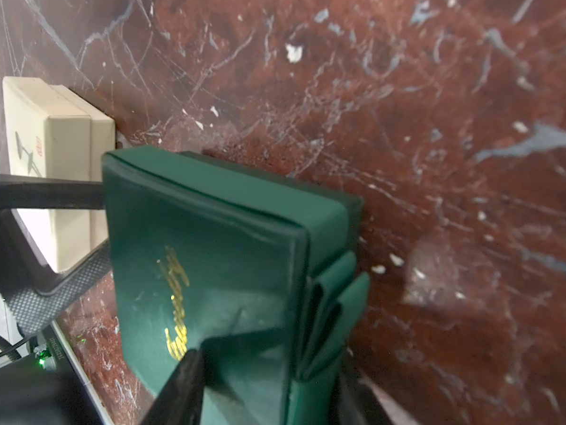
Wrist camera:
Quick one: gripper-relative move to the lid at (x=213, y=249), all three components?
[1] left by 1.3 centimeters / down by 3.7 centimeters / forward by 0.3 centimeters
[2] left by 1.3 centimeters / up by 3.7 centimeters / forward by 0.3 centimeters
=> 2
Quick one: gripper-relative move to the cream box at (x=51, y=140), all three components?
[1] right by 10.8 centimeters / up by 3.3 centimeters / forward by 8.8 centimeters
[2] right by 10.8 centimeters / down by 3.3 centimeters / forward by 8.8 centimeters
[3] left by 10.8 centimeters / down by 3.3 centimeters / forward by 8.8 centimeters
[4] left by 10.8 centimeters / up by 3.3 centimeters / forward by 8.8 centimeters
=> 4
